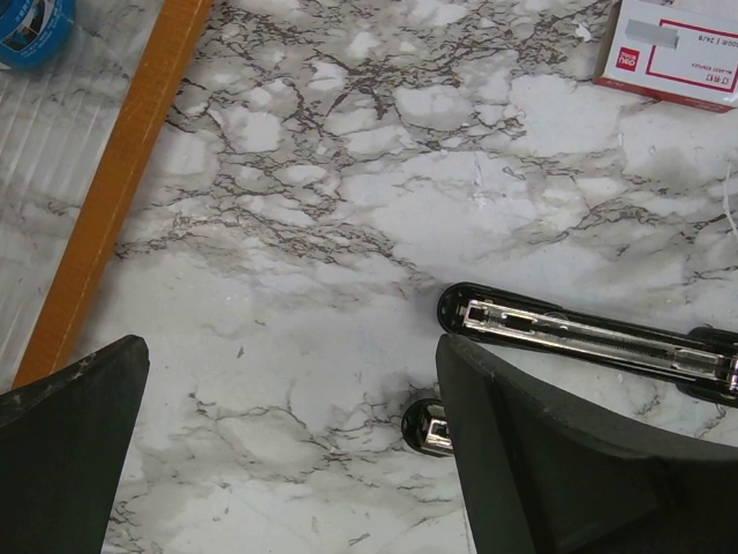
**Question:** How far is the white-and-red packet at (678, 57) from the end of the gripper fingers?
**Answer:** It's 0.241 metres.

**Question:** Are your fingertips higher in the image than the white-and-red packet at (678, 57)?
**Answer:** No.

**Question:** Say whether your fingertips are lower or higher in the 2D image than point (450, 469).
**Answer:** The fingertips are higher in the 2D image.

